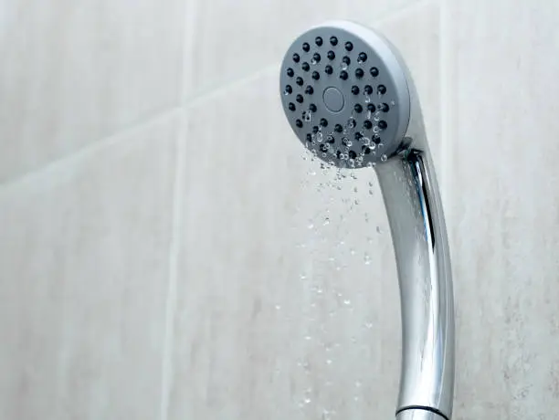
The width of the shower head nozzle at (346, 94) is 7.3cm.
From where the picture was taken, the shower head nozzle at (346, 94) is about 79.3cm away.
